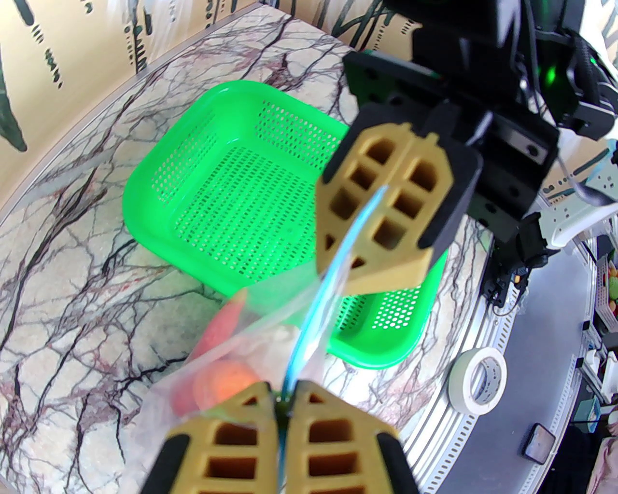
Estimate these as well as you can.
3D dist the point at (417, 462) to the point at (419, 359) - 176 mm.
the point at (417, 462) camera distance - 365 mm.
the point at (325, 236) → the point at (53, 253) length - 418 mm.
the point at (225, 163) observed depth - 459 mm.
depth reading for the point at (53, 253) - 365 mm.
